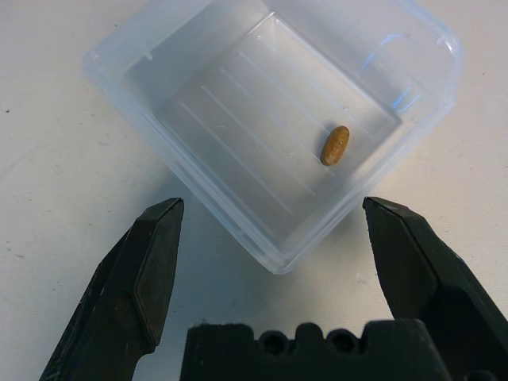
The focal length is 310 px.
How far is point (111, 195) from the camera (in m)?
0.15
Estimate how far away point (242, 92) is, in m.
0.16
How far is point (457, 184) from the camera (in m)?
0.14
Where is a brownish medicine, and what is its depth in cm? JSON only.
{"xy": [335, 144], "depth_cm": 14.4}
